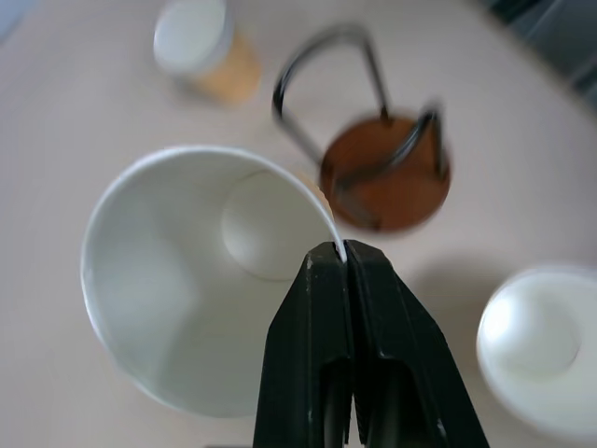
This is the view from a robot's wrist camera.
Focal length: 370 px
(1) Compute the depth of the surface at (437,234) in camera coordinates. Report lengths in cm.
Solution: About 27.4 centimetres.
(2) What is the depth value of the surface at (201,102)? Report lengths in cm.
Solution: About 37.9 centimetres.
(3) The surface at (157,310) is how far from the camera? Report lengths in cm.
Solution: About 11.7 centimetres.
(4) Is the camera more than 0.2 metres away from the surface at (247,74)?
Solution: Yep.
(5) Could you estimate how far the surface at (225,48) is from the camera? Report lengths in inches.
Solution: About 12.1 inches.
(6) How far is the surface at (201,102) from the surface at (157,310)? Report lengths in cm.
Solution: About 31.0 centimetres.
